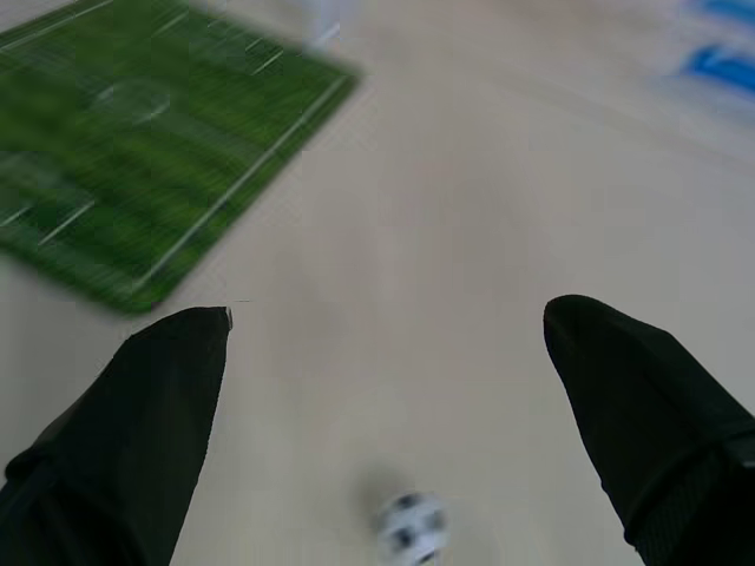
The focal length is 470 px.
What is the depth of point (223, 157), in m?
0.284
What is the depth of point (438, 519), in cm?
15.7
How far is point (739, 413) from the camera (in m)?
0.060
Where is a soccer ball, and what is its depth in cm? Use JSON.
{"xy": [413, 535], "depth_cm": 15.3}
